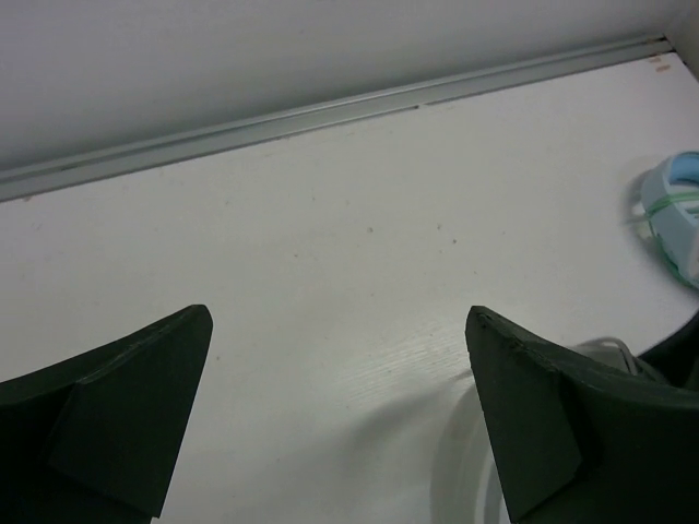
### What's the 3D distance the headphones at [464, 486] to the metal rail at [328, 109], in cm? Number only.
50.6

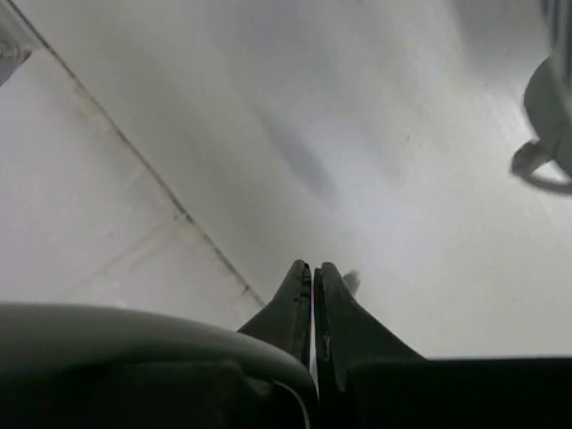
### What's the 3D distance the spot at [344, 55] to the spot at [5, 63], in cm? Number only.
20.1

